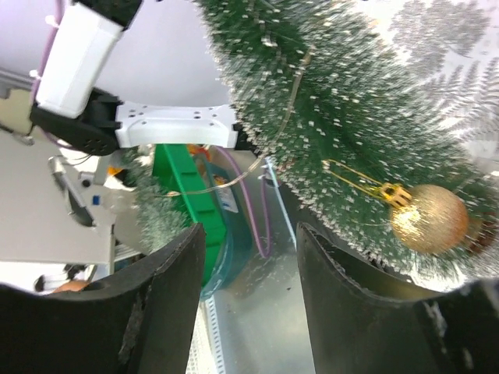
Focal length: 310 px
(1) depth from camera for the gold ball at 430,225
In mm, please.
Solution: 155 millimetres
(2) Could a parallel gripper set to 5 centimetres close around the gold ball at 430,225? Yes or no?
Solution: yes
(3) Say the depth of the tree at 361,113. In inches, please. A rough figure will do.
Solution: 6 inches
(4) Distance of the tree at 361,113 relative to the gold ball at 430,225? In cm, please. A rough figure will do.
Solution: 7 centimetres
